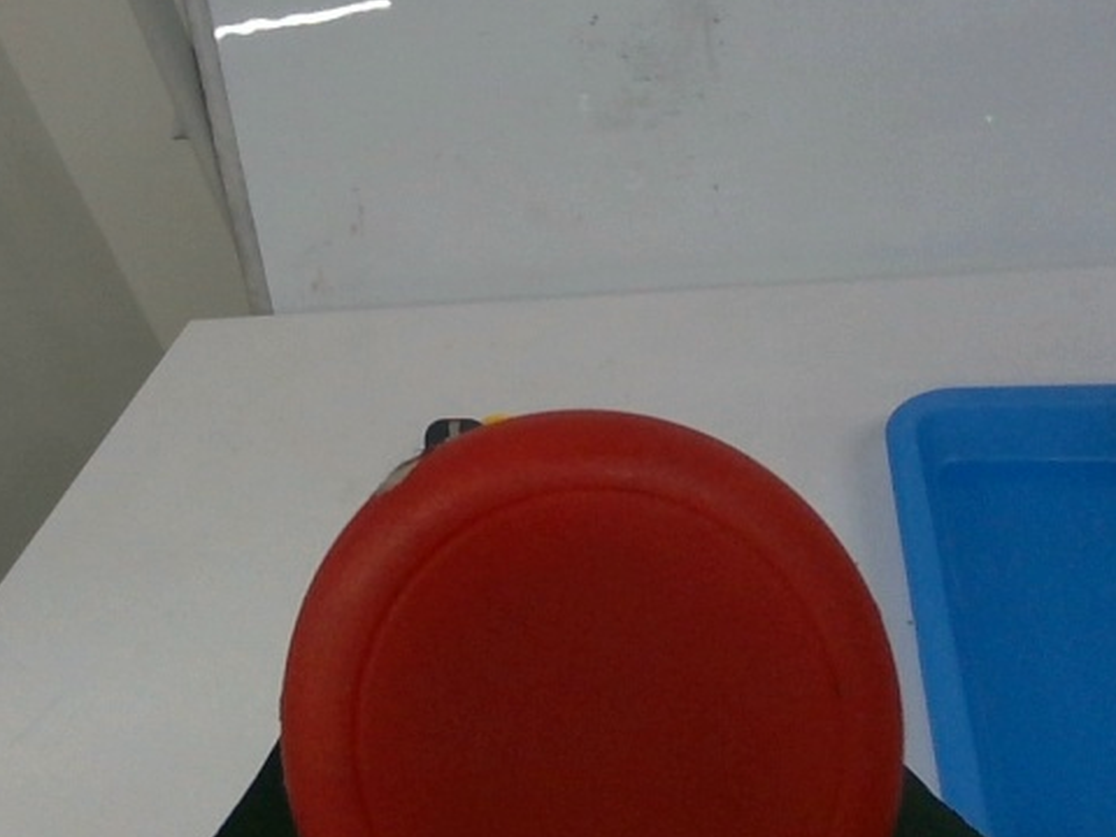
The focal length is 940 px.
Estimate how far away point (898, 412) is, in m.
0.462
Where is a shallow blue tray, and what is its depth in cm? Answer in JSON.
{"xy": [1049, 617], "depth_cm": 39.3}
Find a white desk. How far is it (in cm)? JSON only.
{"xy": [270, 501], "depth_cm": 58.2}
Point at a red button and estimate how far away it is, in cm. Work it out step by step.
Pixel: (594, 663)
Opposite edges: (287, 663), (893, 663)
Apparent size = 893 - 287 = 606 px
True size ~ 3.9 cm
Depth = focal length * true size / apparent size = 940 * 3.9 / 606 = 6.0 cm
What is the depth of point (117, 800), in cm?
44.4
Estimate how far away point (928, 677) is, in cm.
35.3
